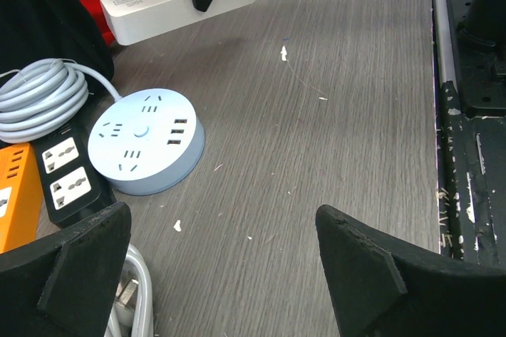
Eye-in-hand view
[request] If the picture were rotated 90 degrees to the left, would the orange power strip located at (1, 226) sit above or below the black power strip located at (78, 194)?
[reply] Below
[request] If a robot misplaced the orange power strip located at (1, 226) onto the black power strip located at (78, 194)'s location, which direction in the image fixes it, left or right?
[reply] Left
[request] Pulling the round white socket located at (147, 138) to centre it in the picture: is the trailing edge its left or right side?
[reply] Left
